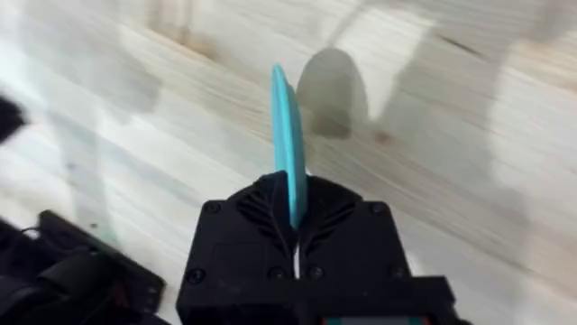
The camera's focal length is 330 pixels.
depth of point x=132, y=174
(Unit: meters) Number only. 0.376
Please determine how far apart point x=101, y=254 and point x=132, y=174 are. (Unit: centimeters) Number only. 13.1
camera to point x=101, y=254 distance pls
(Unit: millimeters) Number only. 424
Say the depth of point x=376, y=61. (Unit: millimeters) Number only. 252
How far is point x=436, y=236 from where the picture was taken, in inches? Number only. 11.3
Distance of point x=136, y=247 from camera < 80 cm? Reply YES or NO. YES
